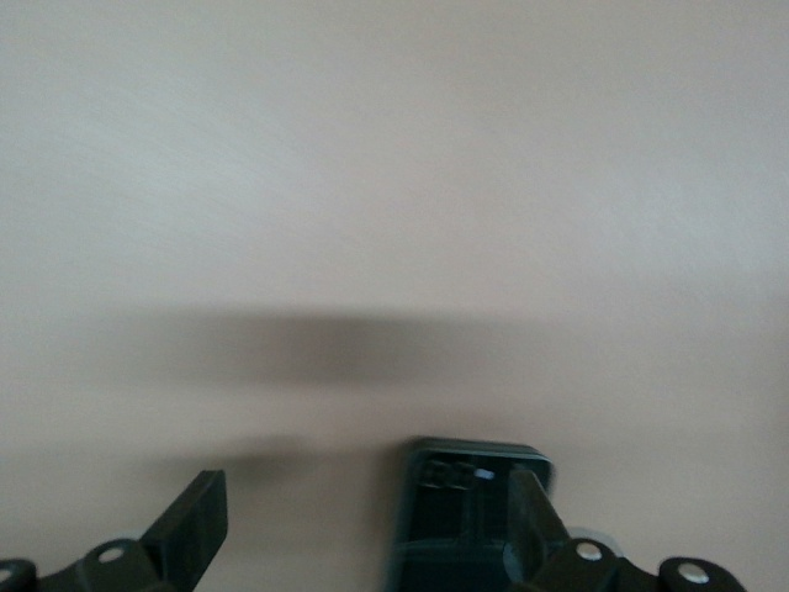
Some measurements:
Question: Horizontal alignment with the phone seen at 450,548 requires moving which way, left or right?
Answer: Right

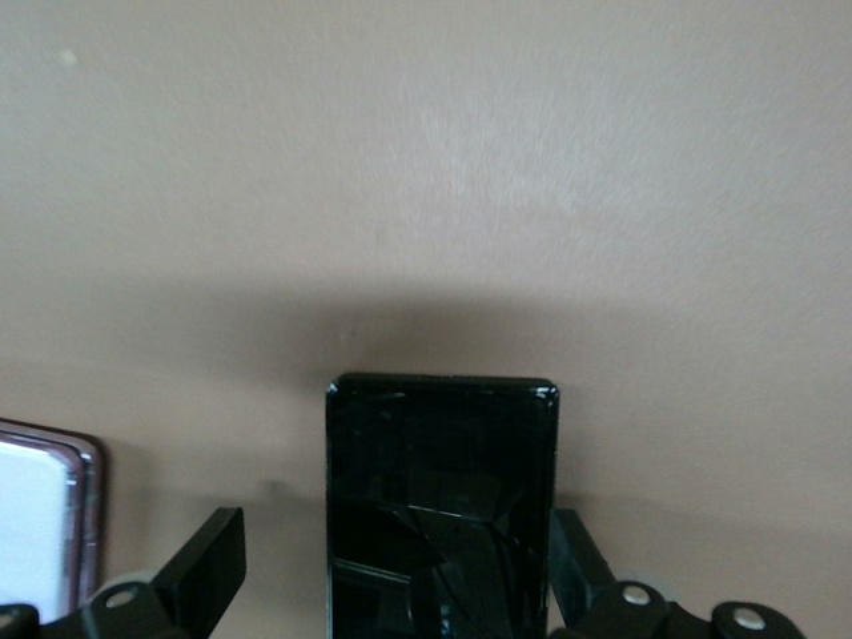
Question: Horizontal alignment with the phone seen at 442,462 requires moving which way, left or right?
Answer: Right

